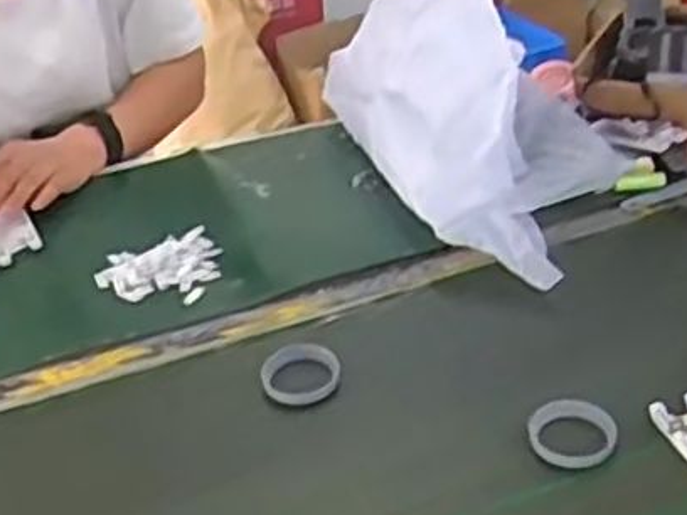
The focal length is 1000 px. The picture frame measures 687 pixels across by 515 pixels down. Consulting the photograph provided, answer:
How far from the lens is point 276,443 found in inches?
29.58

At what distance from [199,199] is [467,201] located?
1.006ft

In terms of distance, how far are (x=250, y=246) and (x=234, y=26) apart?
175.8 centimetres

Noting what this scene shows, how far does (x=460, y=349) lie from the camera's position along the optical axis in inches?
30.88

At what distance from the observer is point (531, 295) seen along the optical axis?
0.838 metres

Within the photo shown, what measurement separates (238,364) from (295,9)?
2160 mm

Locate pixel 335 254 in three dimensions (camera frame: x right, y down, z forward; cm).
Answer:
(-0.6, -0.2, 92.5)

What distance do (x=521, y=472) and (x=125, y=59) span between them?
0.715m

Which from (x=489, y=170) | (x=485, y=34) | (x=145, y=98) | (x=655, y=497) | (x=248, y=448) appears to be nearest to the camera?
(x=655, y=497)

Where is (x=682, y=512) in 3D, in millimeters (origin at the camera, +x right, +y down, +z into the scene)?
(224, 169, 654)

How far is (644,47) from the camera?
0.984 m

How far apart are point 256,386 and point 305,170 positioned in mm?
348

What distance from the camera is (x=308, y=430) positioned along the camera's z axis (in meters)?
0.758

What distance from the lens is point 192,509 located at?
729 millimetres

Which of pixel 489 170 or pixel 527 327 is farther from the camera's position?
pixel 489 170

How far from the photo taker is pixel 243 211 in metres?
1.008

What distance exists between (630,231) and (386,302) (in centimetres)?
26.1

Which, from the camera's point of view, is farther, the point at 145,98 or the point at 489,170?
the point at 145,98

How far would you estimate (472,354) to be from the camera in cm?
78.1

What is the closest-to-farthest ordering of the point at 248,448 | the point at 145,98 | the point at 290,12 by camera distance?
1. the point at 248,448
2. the point at 145,98
3. the point at 290,12

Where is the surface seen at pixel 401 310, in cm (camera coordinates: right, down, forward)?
(4.8, 4.3, 82.4)

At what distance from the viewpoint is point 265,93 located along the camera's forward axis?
2551mm

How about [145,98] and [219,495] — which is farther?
[145,98]
